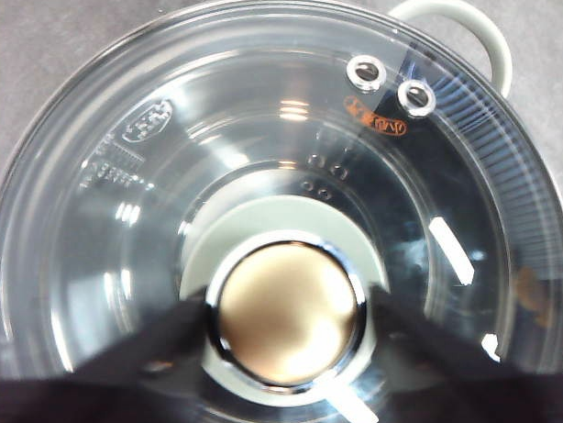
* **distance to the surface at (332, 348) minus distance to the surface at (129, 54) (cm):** -4
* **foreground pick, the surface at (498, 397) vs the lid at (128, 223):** surface at (498, 397)
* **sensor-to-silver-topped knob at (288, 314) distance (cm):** 11
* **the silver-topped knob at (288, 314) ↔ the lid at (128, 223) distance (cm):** 9
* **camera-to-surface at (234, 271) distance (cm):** 11
